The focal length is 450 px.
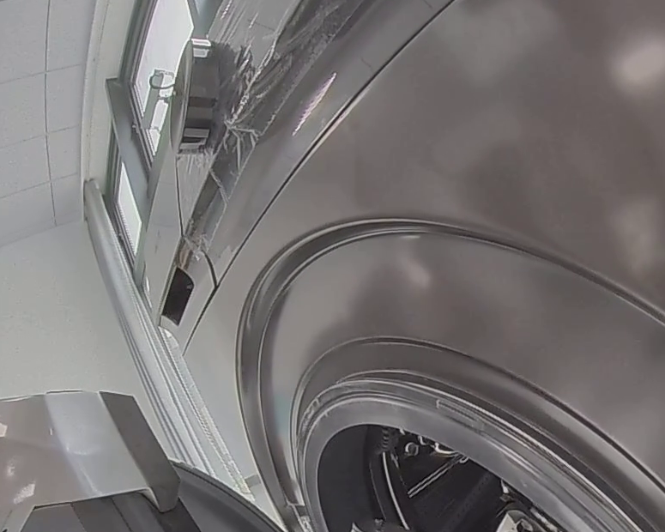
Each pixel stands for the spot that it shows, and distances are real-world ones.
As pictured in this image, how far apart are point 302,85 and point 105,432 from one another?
0.677 feet

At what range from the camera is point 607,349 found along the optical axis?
0.100 metres

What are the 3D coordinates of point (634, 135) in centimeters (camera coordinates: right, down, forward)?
(6.0, -3.3, 8.4)

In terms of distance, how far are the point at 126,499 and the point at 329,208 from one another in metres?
0.193

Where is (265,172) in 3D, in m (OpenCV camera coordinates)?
(-0.030, -0.041, 0.214)

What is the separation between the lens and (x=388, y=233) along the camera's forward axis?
6.36 inches

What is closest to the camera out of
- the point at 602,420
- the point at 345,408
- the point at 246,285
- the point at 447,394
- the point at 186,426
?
the point at 602,420

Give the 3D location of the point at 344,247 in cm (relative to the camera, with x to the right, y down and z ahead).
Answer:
(0.5, -0.7, 18.7)

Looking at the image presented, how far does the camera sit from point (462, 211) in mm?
129

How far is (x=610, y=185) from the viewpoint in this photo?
91 mm

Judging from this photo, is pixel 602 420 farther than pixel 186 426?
No

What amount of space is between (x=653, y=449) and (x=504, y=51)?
114 mm

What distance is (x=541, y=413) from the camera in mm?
127

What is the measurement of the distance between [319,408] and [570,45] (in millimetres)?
213

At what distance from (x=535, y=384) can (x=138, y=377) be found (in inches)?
158.96

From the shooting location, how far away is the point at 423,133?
136 millimetres

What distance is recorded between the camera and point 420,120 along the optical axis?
0.446ft

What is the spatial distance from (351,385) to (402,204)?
10.1 cm

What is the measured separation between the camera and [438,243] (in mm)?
142

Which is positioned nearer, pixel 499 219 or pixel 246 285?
pixel 499 219

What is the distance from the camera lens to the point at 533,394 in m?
0.128

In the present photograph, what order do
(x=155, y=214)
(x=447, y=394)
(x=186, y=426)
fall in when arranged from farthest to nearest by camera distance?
(x=186, y=426) > (x=155, y=214) > (x=447, y=394)

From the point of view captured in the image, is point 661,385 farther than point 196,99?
No
